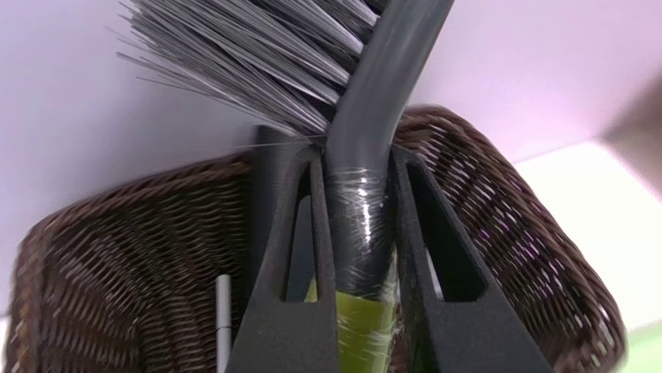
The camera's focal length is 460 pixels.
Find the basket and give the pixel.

(97,288)

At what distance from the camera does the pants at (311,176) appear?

I can't see the pants here.

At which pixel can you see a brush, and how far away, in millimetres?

(361,95), 110 millimeters

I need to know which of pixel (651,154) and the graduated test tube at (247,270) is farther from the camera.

I can't spot any graduated test tube.

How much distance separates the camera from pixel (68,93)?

232 millimeters

